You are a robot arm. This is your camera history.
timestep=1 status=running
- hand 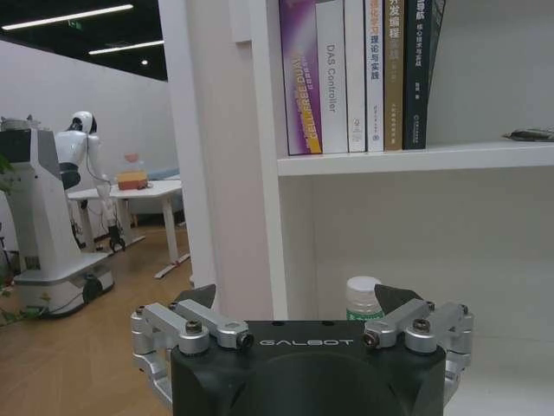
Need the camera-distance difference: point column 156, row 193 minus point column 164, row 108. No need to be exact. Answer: Roughly -8 ft.
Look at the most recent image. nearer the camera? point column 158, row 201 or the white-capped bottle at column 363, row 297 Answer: The white-capped bottle at column 363, row 297, it seems.
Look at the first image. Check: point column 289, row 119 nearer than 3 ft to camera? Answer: yes
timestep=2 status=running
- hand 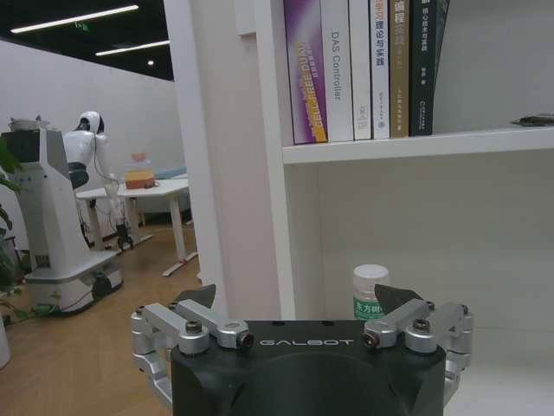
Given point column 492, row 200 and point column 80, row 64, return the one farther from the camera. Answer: Point column 80, row 64 is further away.
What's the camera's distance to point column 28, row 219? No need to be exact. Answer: Point column 28, row 219 sits about 7 ft away.
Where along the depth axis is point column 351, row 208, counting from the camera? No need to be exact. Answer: 2 ft.
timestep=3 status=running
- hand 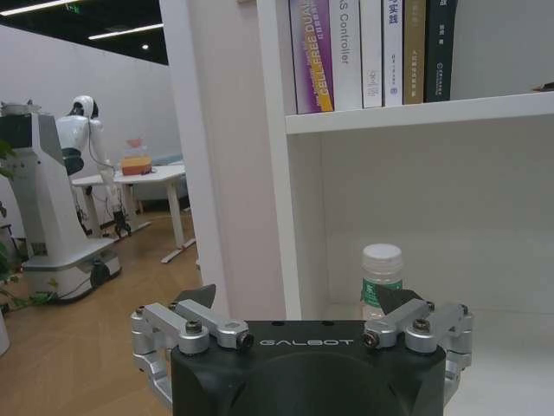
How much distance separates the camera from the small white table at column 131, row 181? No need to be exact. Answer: About 9 ft from the camera.
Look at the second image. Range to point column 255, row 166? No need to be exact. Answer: It's about 2 ft away.
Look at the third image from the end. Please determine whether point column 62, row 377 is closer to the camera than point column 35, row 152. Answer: yes
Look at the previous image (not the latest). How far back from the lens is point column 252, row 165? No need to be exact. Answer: About 2 ft from the camera.
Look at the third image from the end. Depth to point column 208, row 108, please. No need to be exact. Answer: Looks like 2 ft.
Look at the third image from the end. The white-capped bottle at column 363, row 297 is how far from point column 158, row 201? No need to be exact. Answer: That's roughly 15 ft.
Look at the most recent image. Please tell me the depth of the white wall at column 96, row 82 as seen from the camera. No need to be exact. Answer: It's 13 ft away.
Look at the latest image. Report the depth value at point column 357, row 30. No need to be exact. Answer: The depth is 1 ft.
